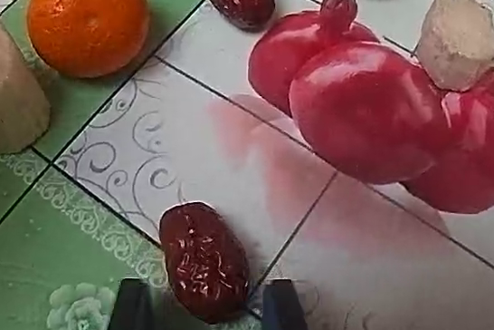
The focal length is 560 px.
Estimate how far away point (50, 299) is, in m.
0.14
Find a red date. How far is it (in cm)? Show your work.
Pixel: (203, 264)
Edge pixels: (193, 202), (220, 323)
Size in the image = sqrt((220 - 193)^2 + (323 - 202)^2) = 124 px
Physical size ≈ 3.0 cm
Depth = focal length * physical size / size in the image = 560 * 3.0 / 124 = 13.5 cm
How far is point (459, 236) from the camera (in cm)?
13.7
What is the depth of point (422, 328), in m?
0.13
